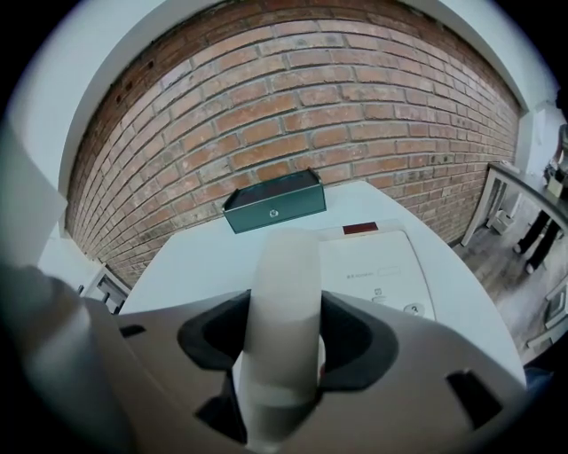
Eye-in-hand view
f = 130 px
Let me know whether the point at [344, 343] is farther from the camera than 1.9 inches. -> Yes.
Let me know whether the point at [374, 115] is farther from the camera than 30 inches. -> No.
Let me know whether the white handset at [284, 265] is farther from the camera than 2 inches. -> Yes.
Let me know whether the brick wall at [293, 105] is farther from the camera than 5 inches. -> Yes.
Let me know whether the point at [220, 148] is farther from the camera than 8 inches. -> Yes.
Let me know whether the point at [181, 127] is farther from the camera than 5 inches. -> Yes.
